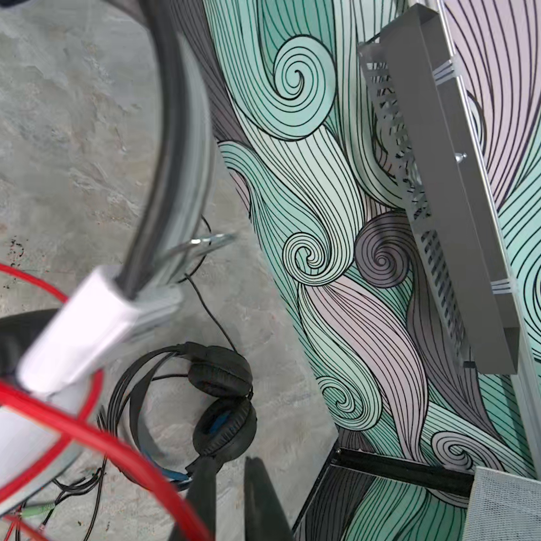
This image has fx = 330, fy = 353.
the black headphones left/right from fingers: left: 12 millimetres
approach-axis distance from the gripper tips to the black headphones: 308 millimetres
